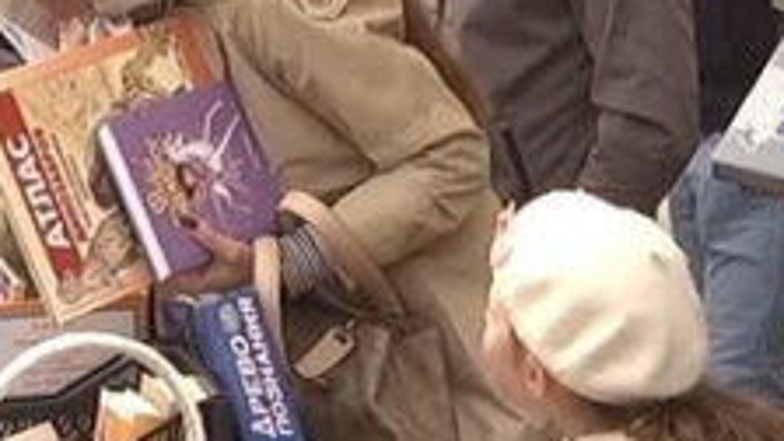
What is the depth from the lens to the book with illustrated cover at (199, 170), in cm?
333.0
